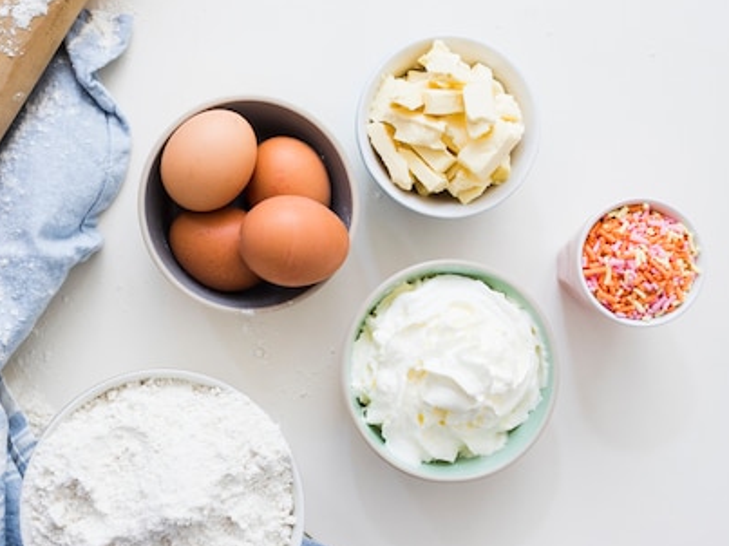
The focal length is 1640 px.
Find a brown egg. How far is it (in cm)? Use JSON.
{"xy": [293, 241], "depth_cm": 82.7}
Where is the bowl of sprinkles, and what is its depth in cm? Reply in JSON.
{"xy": [635, 263], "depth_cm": 88.4}
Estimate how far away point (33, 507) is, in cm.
85.3
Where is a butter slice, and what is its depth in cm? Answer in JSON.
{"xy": [389, 154], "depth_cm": 88.1}
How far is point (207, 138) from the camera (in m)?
0.84
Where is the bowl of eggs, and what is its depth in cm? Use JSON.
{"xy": [246, 203], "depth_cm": 88.9}
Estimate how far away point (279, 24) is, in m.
0.93
